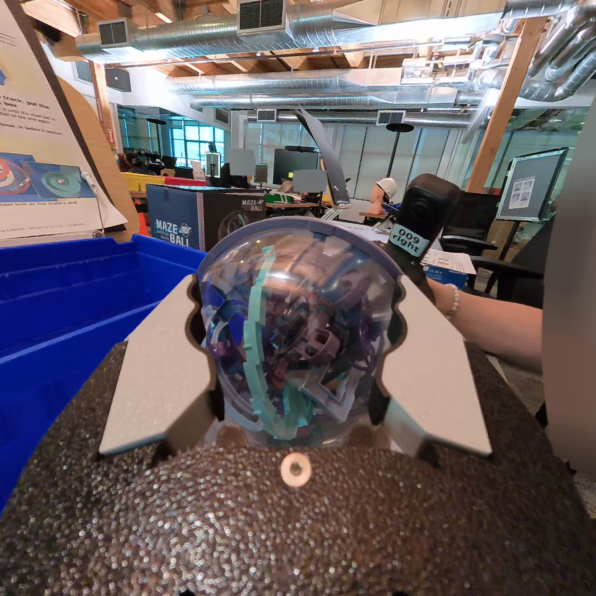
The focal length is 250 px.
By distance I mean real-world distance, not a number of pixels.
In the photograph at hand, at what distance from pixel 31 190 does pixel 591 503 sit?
68.52 inches

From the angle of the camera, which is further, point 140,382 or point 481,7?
point 481,7

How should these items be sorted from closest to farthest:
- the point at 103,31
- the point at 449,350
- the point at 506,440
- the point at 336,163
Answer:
the point at 506,440 < the point at 449,350 < the point at 336,163 < the point at 103,31

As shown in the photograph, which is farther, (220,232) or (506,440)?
(220,232)

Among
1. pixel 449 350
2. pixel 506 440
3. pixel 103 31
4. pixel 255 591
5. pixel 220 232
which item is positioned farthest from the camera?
pixel 103 31

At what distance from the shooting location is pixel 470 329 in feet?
1.137

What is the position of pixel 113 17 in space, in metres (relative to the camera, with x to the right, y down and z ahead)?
(-3.150, -4.792, 4.268)

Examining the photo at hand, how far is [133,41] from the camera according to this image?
149.76 inches

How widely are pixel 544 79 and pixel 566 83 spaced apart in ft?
0.871

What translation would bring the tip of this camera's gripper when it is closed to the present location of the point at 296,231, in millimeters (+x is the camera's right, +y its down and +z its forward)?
(-1, -23, -11)

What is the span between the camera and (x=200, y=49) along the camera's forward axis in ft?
12.042

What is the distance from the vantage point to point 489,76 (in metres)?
3.604

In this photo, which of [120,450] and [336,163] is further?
[336,163]

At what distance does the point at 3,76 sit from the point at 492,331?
671mm

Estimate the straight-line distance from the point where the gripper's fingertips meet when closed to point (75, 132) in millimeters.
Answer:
409

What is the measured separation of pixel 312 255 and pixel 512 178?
1.753m

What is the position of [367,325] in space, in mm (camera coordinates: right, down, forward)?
(38, 15, 138)

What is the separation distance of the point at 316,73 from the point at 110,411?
21.927 feet

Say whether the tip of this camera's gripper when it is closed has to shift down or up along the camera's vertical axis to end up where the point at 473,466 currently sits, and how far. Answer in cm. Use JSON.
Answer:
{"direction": "down", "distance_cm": 5.1}

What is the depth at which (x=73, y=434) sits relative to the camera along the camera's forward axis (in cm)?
5.9

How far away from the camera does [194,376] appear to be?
0.074 meters

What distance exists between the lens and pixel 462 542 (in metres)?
0.041

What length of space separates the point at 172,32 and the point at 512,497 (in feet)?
18.045

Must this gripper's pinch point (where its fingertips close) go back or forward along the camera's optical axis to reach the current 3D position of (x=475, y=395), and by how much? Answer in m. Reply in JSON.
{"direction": "back", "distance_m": 0.084}

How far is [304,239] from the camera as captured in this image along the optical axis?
140 millimetres

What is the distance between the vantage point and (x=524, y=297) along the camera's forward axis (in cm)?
95.5

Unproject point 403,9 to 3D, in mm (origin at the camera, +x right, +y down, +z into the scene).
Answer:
(1087, -2973, 2579)
